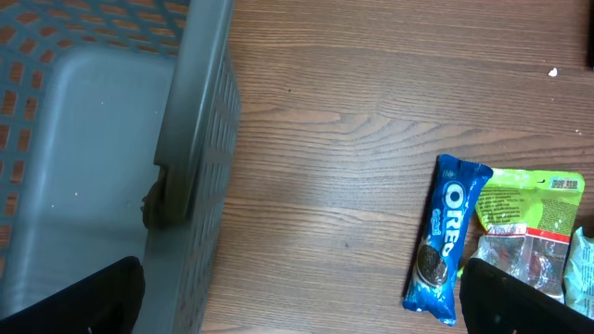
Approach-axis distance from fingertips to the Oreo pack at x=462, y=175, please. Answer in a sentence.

Ignoring sideways offset, the Oreo pack at x=462, y=175 is ahead of the fingertips along the tool axis by 25.3 cm.

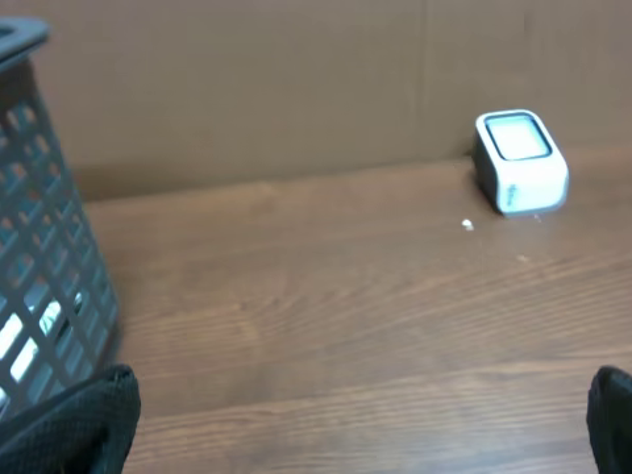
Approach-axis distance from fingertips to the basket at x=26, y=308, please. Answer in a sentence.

Ignoring sideways offset, the basket at x=26, y=308 is ahead of the fingertips along the tool axis by 15.3 cm.

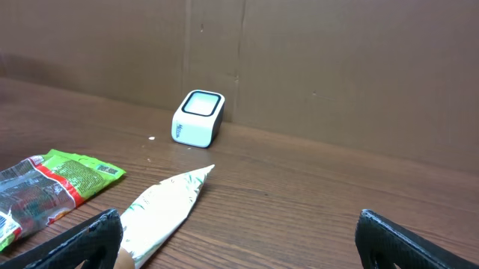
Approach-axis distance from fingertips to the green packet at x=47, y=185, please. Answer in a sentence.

Ignoring sideways offset, the green packet at x=47, y=185 is ahead of the fingertips along the tool axis by 18.6 cm.

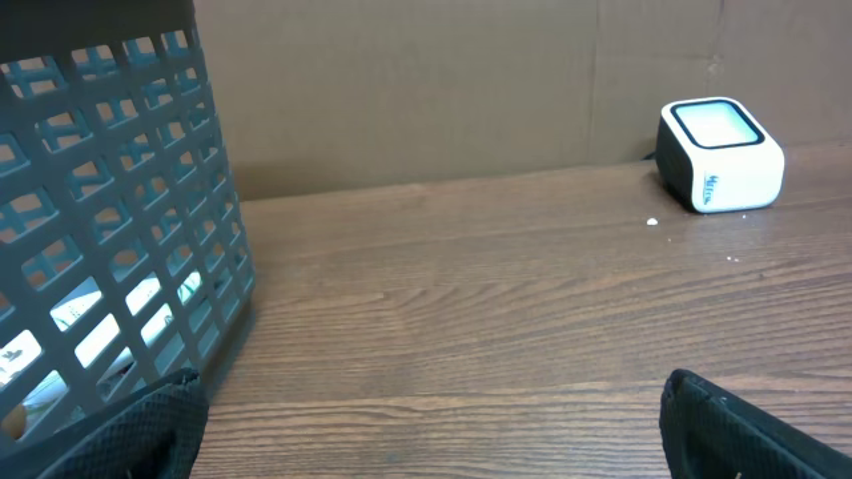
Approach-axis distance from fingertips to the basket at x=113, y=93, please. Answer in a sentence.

Ignoring sideways offset, the basket at x=113, y=93 is ahead of the fingertips along the tool axis by 16.1 cm.

